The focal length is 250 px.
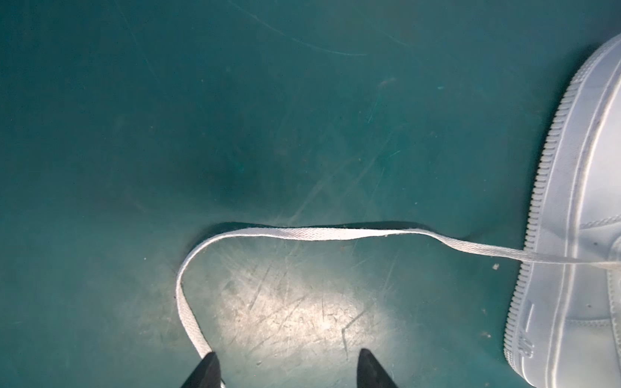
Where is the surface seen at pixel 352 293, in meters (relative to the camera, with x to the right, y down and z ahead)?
(0.031, 0.070, 0.187)

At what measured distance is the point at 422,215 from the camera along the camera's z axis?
0.653ft

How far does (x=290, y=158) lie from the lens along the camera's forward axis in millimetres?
162

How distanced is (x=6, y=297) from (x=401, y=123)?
25.8 centimetres

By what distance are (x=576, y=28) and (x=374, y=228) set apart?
0.699 feet

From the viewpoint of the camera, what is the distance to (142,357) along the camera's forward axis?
14.3 centimetres

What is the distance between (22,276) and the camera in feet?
0.393

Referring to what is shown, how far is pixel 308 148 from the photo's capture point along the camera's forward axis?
16.5cm

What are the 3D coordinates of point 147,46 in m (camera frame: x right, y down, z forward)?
(-0.087, -0.072, 0.132)

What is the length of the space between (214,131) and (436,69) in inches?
6.14

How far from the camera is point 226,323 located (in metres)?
0.158

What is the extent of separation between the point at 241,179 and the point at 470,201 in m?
0.179

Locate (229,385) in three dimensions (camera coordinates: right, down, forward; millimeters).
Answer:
(-58, 126, 163)

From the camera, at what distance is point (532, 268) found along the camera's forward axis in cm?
22.5

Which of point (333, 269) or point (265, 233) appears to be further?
point (333, 269)

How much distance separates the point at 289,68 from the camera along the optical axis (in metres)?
0.157

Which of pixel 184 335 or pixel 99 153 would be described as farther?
pixel 184 335

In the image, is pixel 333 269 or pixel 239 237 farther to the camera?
pixel 333 269

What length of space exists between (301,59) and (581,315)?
0.842ft

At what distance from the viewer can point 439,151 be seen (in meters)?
0.198

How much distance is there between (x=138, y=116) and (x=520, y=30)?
26.5 cm
